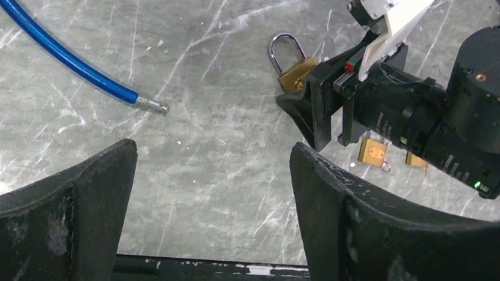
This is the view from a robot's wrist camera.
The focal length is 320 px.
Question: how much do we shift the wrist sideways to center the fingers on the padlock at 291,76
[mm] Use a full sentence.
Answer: The left/right gap between the gripper fingers and the padlock at 291,76 measures 79 mm right.

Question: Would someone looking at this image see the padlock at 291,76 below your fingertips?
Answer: No.

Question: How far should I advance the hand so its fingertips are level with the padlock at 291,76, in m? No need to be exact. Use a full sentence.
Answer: Looking down the gripper's axis, the fingertips are behind the padlock at 291,76 by 0.18 m.

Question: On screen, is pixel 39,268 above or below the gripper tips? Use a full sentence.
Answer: Pixel 39,268 appears below the gripper tips in the photo.

